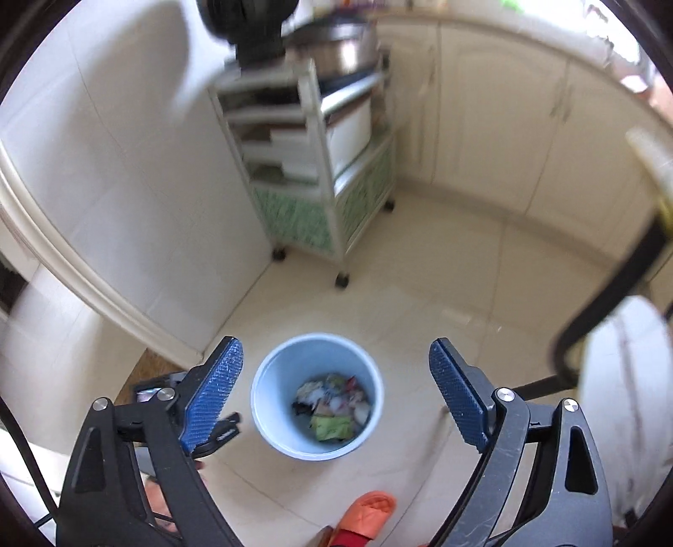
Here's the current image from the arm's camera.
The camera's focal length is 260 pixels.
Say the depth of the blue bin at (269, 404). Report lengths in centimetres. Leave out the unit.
48.5
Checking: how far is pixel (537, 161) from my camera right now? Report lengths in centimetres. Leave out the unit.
62.0
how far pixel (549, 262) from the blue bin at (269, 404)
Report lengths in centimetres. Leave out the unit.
106.8
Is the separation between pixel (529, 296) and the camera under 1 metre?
Yes
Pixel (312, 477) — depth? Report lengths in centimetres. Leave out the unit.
52.4
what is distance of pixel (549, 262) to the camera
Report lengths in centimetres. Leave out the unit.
76.2
